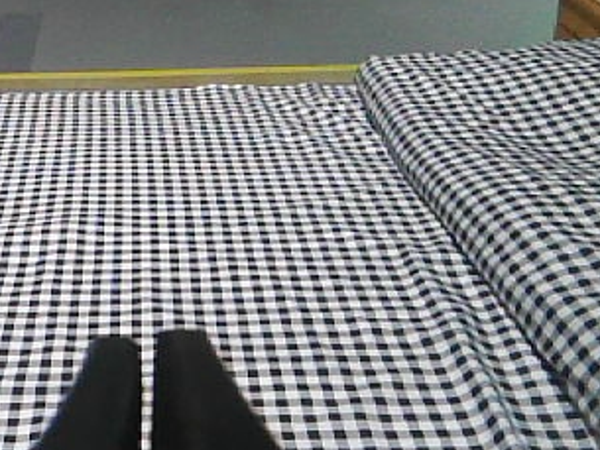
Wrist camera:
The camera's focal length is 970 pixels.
1. Which one is more in the foreground, point 227,50 or point 280,93?
point 280,93
2. Between point 484,423 and point 459,313, what's closest to the camera?
point 484,423
3. Estimate how far from the lens point 504,130 is. Roughly is fine.
about 1.2 m
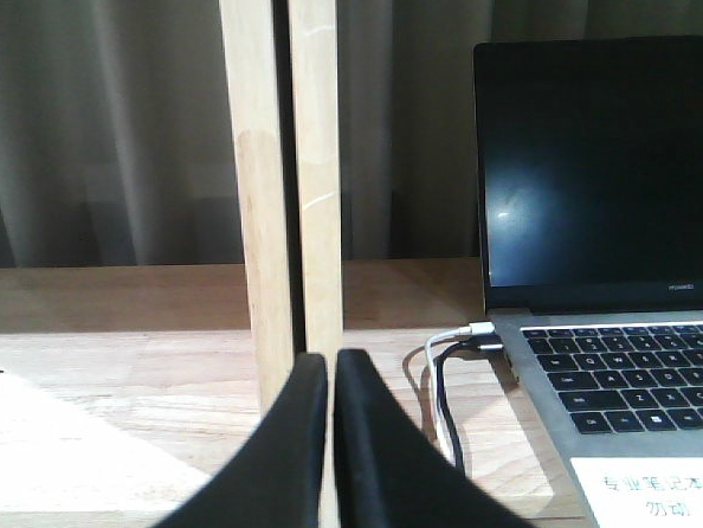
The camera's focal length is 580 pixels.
4. Which one is more in the foreground, point 677,271 or point 614,10?
point 677,271
5. Between point 462,21 and point 510,506, what's closest to the camera?
point 510,506
6. Estimate how far from the lens point 147,341 is. Roughly is fine.
about 0.5 m
